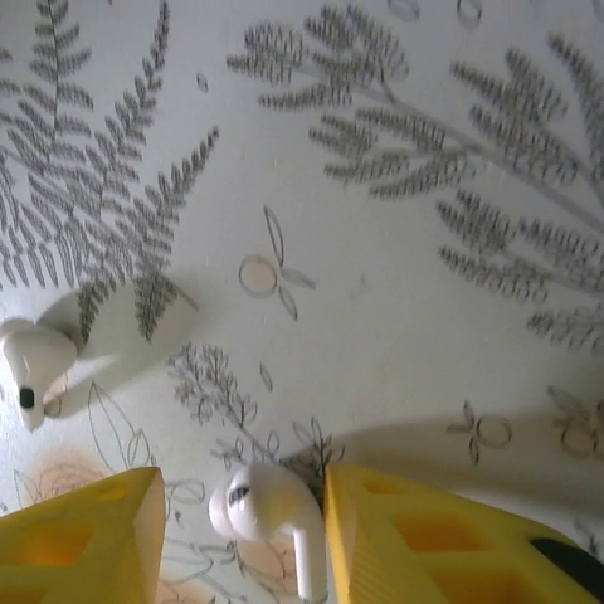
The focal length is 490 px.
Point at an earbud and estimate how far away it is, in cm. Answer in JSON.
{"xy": [264, 502], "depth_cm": 9.7}
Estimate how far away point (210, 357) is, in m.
0.110
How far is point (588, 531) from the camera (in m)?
0.083
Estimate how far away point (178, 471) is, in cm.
11.9
